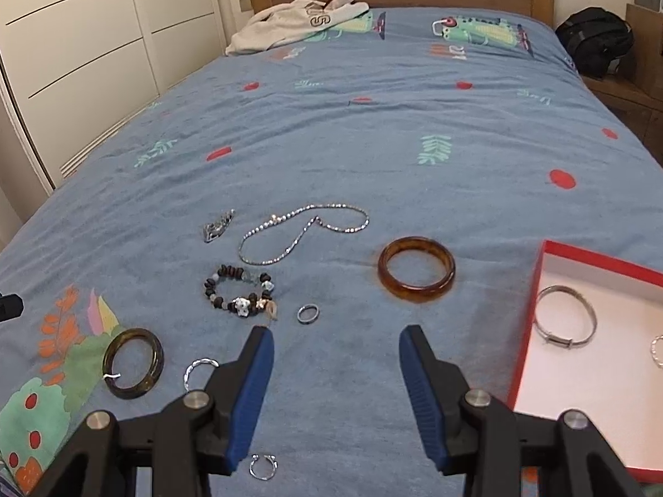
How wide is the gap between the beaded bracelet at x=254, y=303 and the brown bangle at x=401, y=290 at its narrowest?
10 cm
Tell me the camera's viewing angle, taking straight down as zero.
45°
